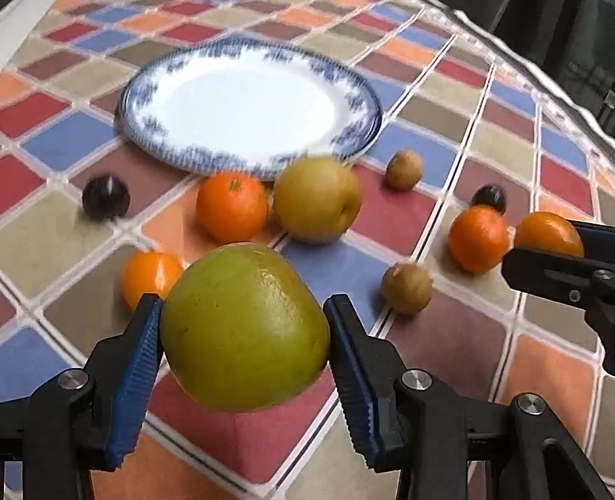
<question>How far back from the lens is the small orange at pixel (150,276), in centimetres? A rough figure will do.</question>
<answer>Roughly 17 centimetres.</answer>
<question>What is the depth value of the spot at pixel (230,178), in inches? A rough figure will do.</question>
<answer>Roughly 8 inches.</answer>
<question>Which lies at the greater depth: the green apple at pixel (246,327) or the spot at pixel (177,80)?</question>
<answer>The spot at pixel (177,80).</answer>
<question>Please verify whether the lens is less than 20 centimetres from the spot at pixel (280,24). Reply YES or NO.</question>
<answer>NO.</answer>
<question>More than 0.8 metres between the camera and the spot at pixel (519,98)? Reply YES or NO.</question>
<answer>NO.</answer>
